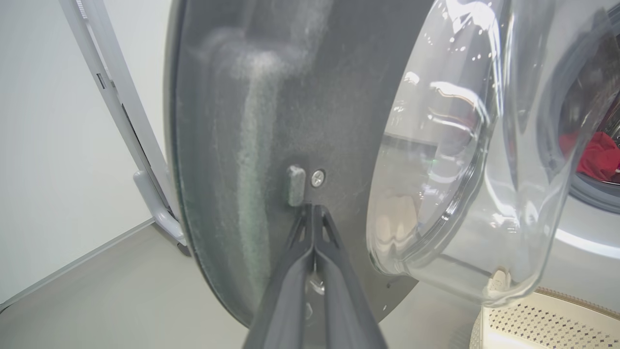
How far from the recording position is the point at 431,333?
453mm

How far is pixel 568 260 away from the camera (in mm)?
386

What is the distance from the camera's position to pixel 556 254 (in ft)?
1.296

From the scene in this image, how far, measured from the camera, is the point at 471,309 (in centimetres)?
48.4

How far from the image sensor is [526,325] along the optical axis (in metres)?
0.412

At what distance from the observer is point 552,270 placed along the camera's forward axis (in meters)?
0.408

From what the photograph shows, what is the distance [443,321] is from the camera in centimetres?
46.9
